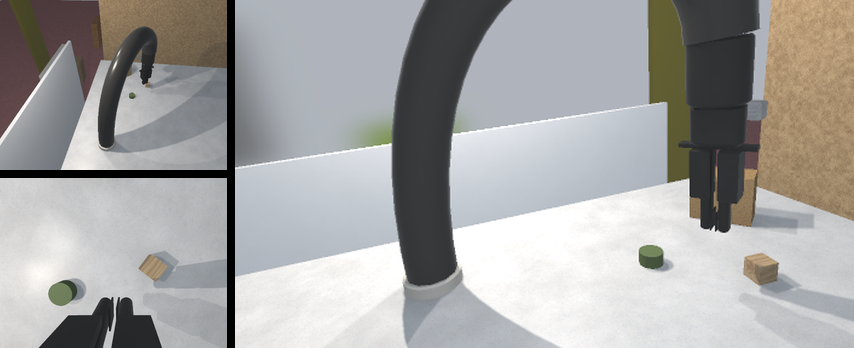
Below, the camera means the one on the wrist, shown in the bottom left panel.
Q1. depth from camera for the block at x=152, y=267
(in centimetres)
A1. I'd estimate 18.0 centimetres.

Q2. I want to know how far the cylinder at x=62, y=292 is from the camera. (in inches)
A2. 8.0 inches, roughly.

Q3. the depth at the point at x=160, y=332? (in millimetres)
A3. About 213 millimetres.

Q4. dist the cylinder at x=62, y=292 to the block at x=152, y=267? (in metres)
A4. About 0.140 metres, straight-line.

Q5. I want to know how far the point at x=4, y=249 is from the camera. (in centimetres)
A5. The point at x=4, y=249 sits about 23.1 centimetres away.

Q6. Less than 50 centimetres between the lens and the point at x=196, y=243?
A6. Yes.

